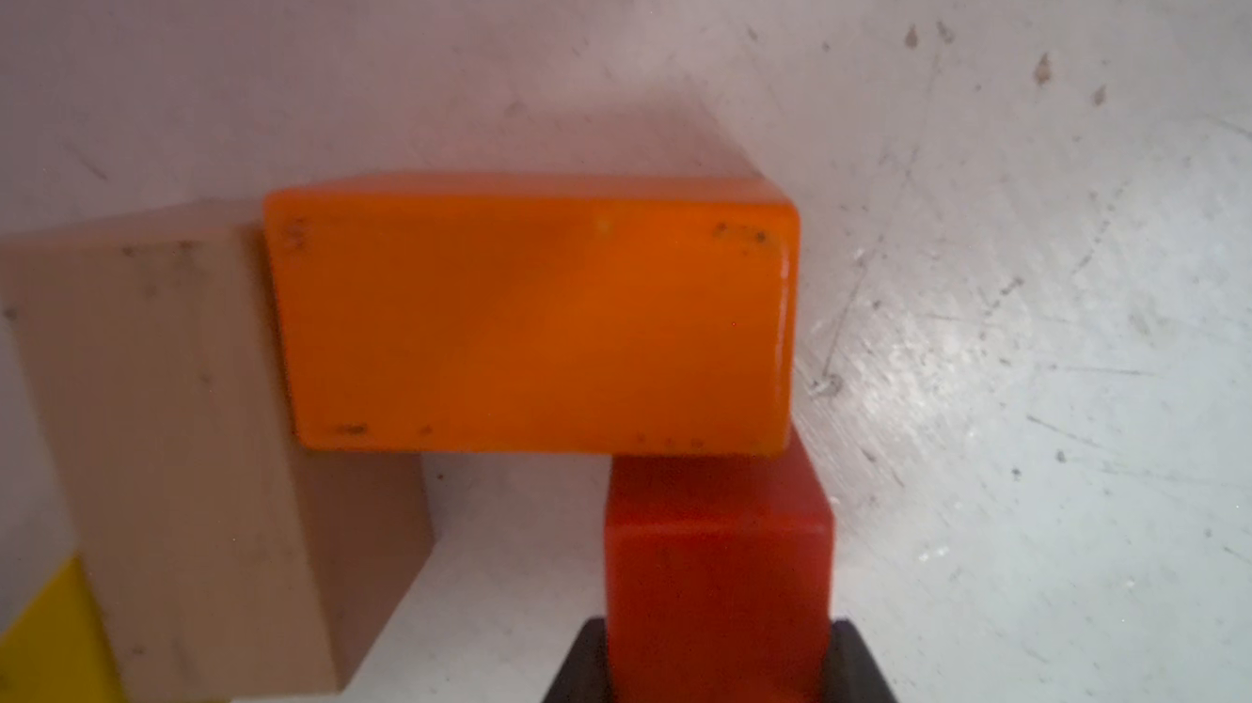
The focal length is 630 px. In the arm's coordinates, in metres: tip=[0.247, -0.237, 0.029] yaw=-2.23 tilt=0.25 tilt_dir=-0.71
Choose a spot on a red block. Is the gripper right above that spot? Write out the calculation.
Red block: at (715, 525)
Where the gripper would land: (709, 655)
Offset right in the picture: about 0.000 m
Offset up in the picture: about 0.029 m
Picture right, in the arm's axes = (cos(yaw), sin(yaw)) = (cos(-2.23), sin(-2.23)) = (-0.612, -0.790)
Picture up, in the arm's axes = (-sin(yaw), cos(yaw)) = (0.790, -0.612)
Move = offset right * picture right + offset up * picture up = 0.000 * (-0.612, -0.790) + 0.029 * (0.790, -0.612) = (0.023, -0.018) m
Goal = tip + move = (0.247, -0.237) + (0.023, -0.018) = (0.270, -0.255) m
Length of the move = sqrt(0.023^2 + (-0.018)^2) = 0.029 m
Lined up (within 0.02 m)? 0.029 >= 0.02, so no
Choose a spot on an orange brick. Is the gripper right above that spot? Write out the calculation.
Orange brick: at (508, 314)
Where the gripper would land: (709, 655)
Offset right in the picture: about -0.023 m
Offset up in the picture: about 0.053 m
Picture right, in the arm's axes = (cos(yaw), sin(yaw)) = (cos(-2.23), sin(-2.23)) = (-0.612, -0.790)
Picture up, in the arm's axes = (-sin(yaw), cos(yaw)) = (0.790, -0.612)
Move = offset right * picture right + offset up * picture up = -0.023 * (-0.612, -0.790) + 0.053 * (0.790, -0.612) = (0.056, -0.014) m
Goal = tip + move = (0.247, -0.237) + (0.056, -0.014) = (0.303, -0.251) m
Length of the move = sqrt(0.056^2 + (-0.014)^2) = 0.058 m
Lined up (within 0.02 m)? 0.058 >= 0.02, so no
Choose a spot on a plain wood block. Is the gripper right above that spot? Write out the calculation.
Plain wood block: at (250, 545)
Where the gripper would land: (709, 655)
Offset right in the picture: about -0.058 m
Offset up in the picture: about 0.024 m
Picture right, in the arm's axes = (cos(yaw), sin(yaw)) = (cos(-2.23), sin(-2.23)) = (-0.612, -0.790)
Picture up, in the arm's axes = (-sin(yaw), cos(yaw)) = (0.790, -0.612)
Move = offset right * picture right + offset up * picture up = -0.058 * (-0.612, -0.790) + 0.024 * (0.790, -0.612) = (0.054, 0.031) m
Goal = tip + move = (0.247, -0.237) + (0.054, 0.031) = (0.301, -0.206) m
Length of the move = sqrt(0.054^2 + 0.031^2) = 0.062 m
Lined up (within 0.02 m)? 0.062 >= 0.02, so no
